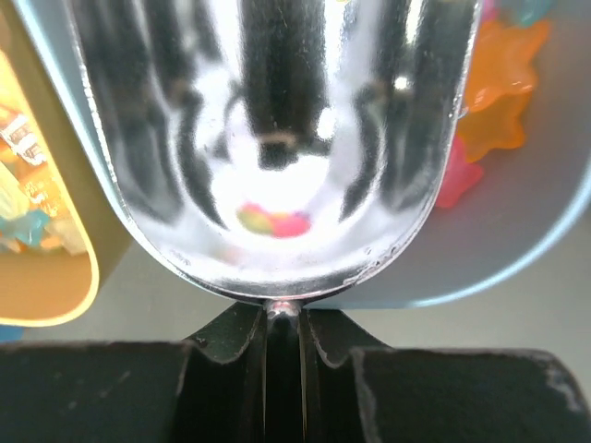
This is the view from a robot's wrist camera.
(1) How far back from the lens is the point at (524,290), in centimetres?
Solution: 14.1 centimetres.
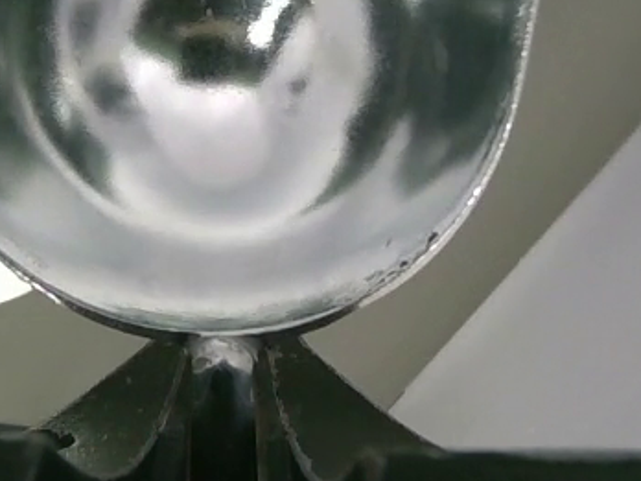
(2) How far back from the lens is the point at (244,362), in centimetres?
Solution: 9.9 centimetres.
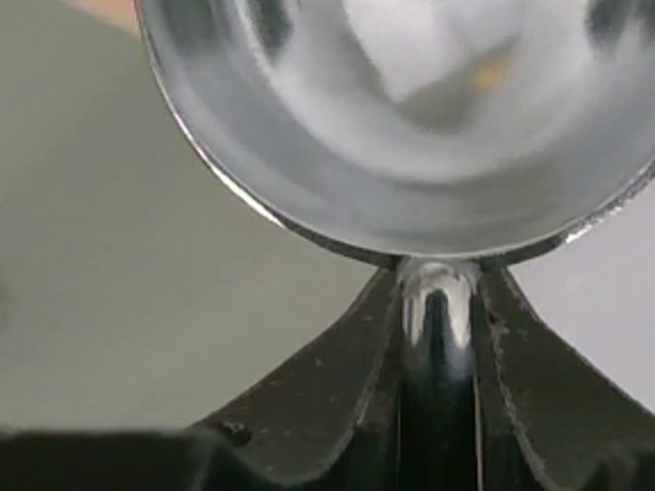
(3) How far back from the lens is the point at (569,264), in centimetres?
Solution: 49.1 centimetres.
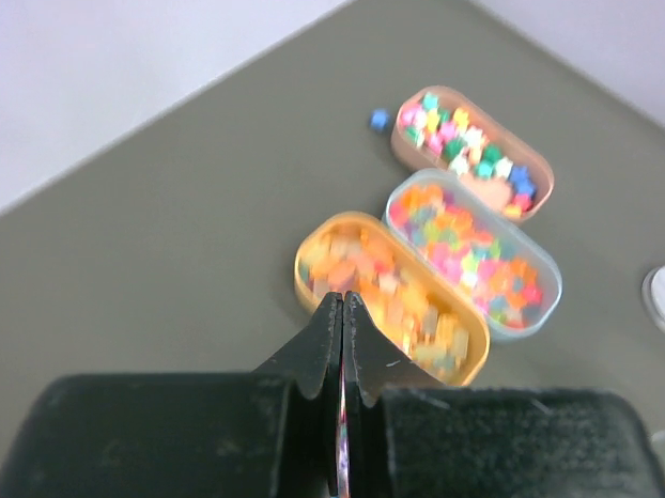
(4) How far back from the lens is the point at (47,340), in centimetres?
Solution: 36.6 centimetres.
